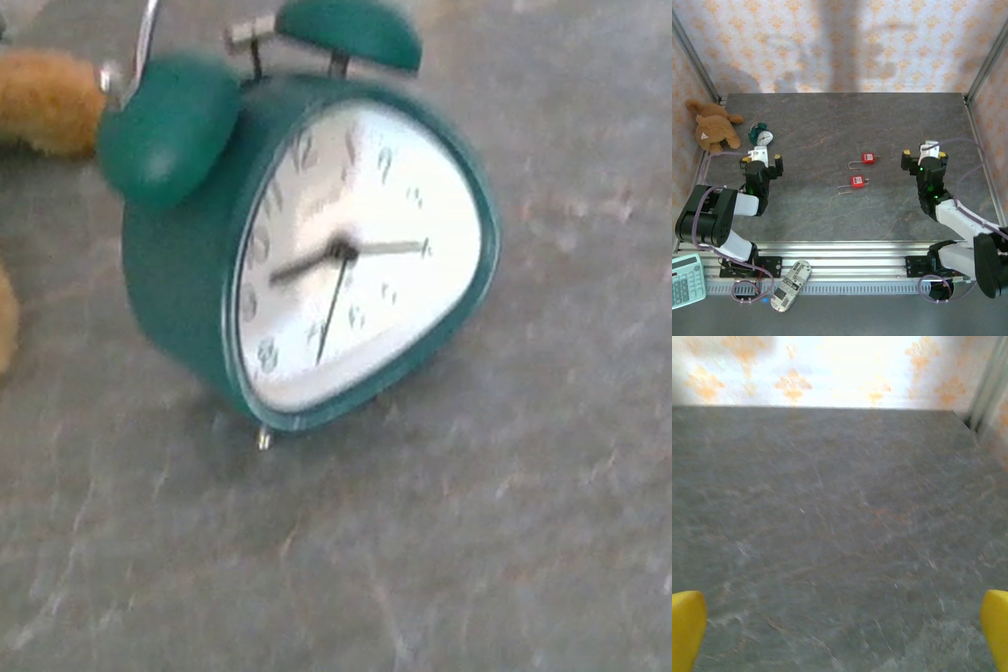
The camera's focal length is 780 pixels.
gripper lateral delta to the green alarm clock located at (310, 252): Left: 0.9 cm.
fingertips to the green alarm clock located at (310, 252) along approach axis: 10.7 cm.
